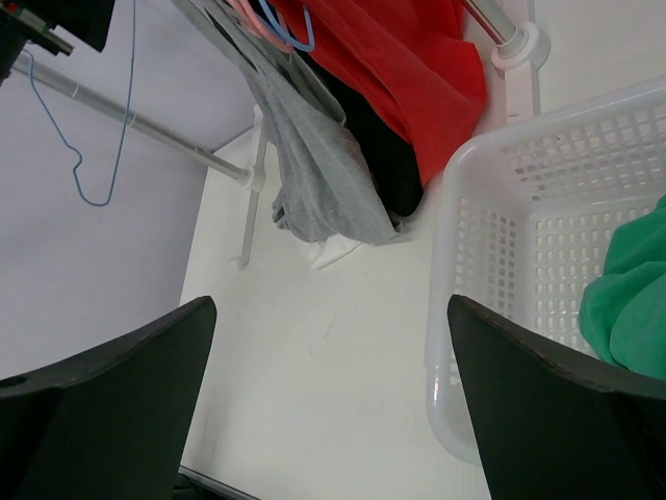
forward gap from the gripper tips along the gripper's pointing direction to the white basket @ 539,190 (centimeters): 21
the green cloth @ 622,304 L/R of the jaws: right
left/right shift for the white basket (centimeters): right: 20
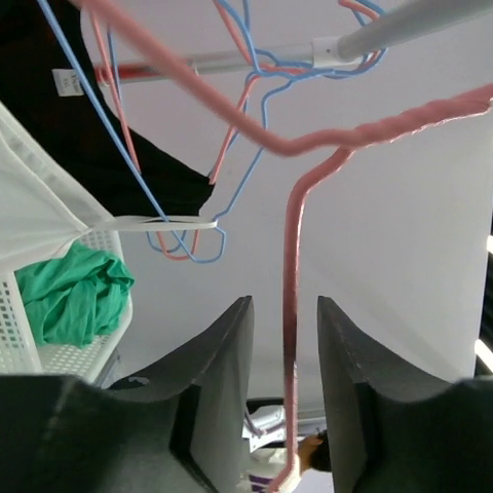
forward gap from the gripper tips along the gripper's pointing direction to the black cloth @ 8,38 (centimeters): 22
the black cloth @ 8,38 L/R of the jaws: left
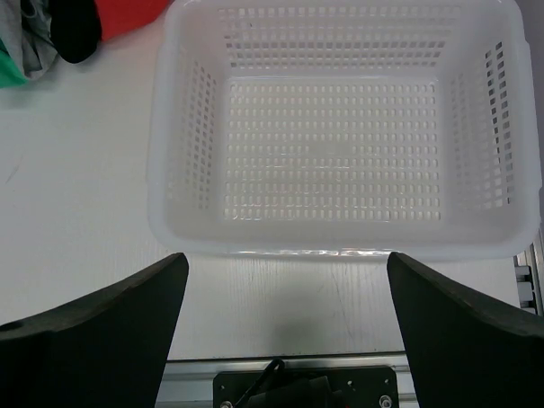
forward gap from the gripper tips along the gripper's pointing direction to the white basket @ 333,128 (centimeters): 28
the white basket L/R of the jaws: right
